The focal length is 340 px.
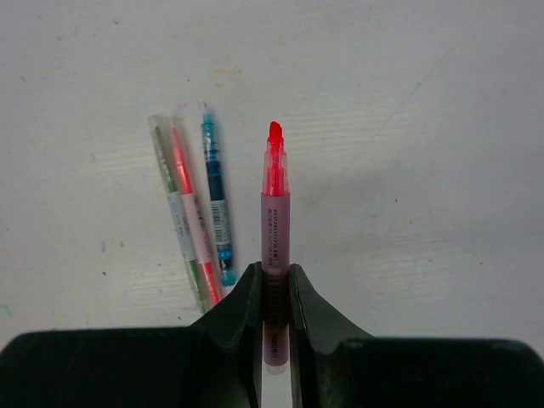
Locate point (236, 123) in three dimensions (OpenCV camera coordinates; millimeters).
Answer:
(-28, -57, 221)

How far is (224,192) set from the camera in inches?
8.94

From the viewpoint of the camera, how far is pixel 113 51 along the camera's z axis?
0.226 metres

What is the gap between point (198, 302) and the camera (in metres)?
0.240

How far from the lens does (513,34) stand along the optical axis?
0.194m

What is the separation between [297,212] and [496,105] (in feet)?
0.452

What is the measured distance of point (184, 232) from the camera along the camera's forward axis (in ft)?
0.741

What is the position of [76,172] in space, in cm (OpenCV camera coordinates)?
(-14.7, -2.7, 24.1)

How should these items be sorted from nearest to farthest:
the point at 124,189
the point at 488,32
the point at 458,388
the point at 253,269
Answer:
the point at 458,388, the point at 253,269, the point at 488,32, the point at 124,189

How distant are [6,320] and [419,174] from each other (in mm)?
330

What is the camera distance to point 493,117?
0.200 m

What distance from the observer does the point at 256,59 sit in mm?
214

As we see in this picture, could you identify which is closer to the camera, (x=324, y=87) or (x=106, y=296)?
(x=324, y=87)

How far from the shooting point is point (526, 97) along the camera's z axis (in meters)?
0.197

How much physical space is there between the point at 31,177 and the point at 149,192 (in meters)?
0.094

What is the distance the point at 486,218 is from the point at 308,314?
17.3 centimetres

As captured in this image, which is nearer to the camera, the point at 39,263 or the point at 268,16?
the point at 268,16

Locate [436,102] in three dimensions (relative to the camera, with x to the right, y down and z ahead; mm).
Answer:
(97, -66, 204)

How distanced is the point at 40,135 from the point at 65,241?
0.261ft

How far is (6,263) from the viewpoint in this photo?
258mm

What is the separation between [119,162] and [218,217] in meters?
0.084

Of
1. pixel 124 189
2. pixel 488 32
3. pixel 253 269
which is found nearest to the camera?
pixel 253 269

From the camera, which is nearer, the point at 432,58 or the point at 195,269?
the point at 432,58
